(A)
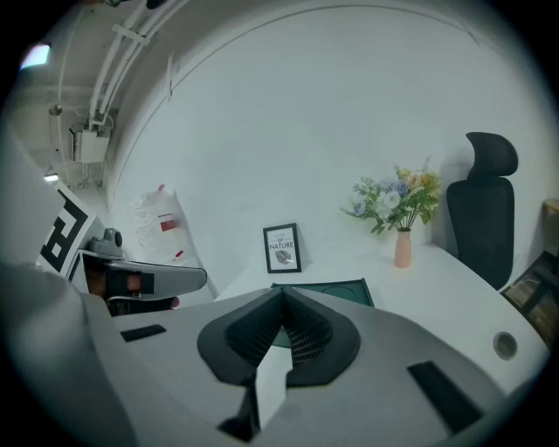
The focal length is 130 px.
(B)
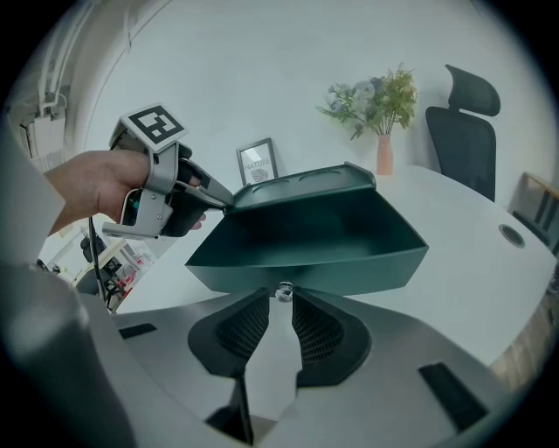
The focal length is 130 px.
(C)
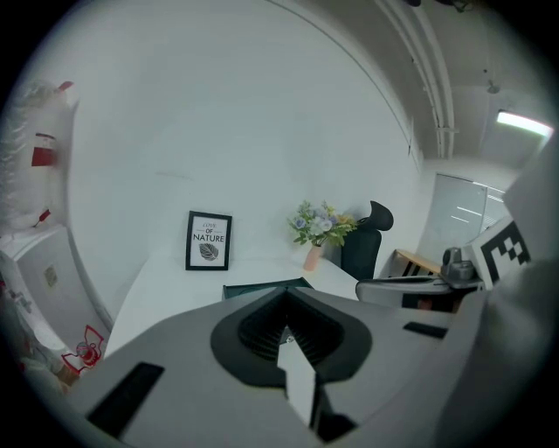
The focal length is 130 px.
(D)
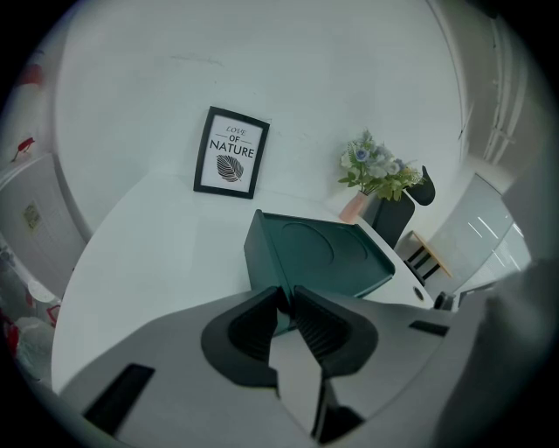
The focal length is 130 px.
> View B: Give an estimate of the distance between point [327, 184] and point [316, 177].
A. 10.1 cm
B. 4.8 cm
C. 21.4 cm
B. 4.8 cm
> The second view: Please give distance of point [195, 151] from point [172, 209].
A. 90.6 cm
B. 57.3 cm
B. 57.3 cm
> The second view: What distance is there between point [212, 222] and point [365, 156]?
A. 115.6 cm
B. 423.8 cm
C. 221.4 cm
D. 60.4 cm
D. 60.4 cm
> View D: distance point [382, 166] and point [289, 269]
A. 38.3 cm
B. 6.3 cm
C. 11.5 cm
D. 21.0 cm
A. 38.3 cm
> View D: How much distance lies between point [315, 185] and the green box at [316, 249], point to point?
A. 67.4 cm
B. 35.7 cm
B. 35.7 cm
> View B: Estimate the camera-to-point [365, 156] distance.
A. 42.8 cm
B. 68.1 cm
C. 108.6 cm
A. 42.8 cm
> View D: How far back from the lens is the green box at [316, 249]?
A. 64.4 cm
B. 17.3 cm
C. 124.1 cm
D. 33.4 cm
B. 17.3 cm
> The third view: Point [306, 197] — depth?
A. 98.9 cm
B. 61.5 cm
B. 61.5 cm
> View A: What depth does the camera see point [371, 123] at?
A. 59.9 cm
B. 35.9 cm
B. 35.9 cm
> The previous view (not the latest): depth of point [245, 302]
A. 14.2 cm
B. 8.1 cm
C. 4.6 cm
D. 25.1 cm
B. 8.1 cm
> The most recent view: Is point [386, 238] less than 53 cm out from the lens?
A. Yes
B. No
B. No
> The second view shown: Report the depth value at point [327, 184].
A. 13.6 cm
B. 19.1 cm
B. 19.1 cm
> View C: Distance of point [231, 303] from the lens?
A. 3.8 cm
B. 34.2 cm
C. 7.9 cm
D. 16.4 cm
C. 7.9 cm
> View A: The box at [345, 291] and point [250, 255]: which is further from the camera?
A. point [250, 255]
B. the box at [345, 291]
A. point [250, 255]
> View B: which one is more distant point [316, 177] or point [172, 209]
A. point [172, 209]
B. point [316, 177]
B. point [316, 177]
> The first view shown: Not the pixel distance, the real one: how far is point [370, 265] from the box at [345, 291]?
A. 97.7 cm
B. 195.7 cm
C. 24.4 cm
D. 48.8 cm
C. 24.4 cm
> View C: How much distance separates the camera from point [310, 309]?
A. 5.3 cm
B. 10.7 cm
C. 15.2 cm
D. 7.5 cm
D. 7.5 cm
